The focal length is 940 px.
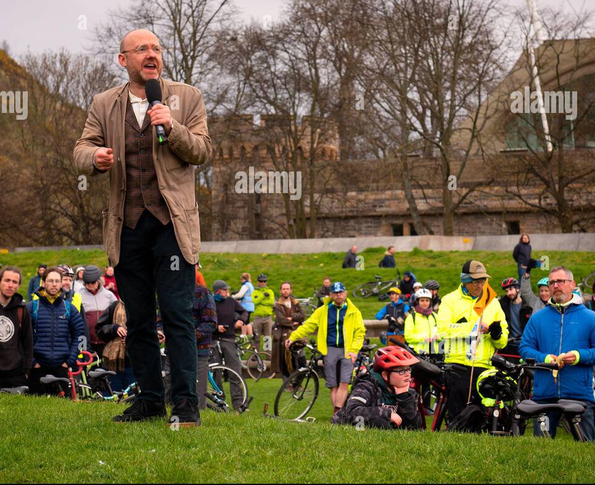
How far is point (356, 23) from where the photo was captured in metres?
46.3

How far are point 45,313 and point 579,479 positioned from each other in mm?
7951

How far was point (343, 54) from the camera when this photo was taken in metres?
47.3

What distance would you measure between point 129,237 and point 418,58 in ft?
133

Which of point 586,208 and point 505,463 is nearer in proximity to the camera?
point 505,463

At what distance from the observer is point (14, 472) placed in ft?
16.1

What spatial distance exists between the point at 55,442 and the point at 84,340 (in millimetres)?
6762

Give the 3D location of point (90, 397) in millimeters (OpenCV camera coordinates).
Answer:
(-2678, 2002, 12203)

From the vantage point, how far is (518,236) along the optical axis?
37.3 m

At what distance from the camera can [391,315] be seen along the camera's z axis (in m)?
21.6

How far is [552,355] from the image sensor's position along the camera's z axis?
883 cm

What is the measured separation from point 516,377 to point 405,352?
3.66 feet

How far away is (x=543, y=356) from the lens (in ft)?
29.6

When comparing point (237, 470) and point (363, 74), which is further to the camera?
point (363, 74)

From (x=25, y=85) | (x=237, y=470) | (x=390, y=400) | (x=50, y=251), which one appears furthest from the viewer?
(x=25, y=85)

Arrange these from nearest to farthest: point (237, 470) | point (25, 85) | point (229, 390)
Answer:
point (237, 470) → point (229, 390) → point (25, 85)

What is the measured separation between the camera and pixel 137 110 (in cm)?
579

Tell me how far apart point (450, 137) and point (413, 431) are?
38.5m

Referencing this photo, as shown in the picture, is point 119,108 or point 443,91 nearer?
point 119,108

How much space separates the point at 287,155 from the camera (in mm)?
50884

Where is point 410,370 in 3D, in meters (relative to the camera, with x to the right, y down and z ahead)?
(1.17, 1.33, 9.91)

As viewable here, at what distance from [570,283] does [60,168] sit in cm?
4228

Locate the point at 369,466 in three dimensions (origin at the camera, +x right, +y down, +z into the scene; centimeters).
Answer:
(39, 122, 520)
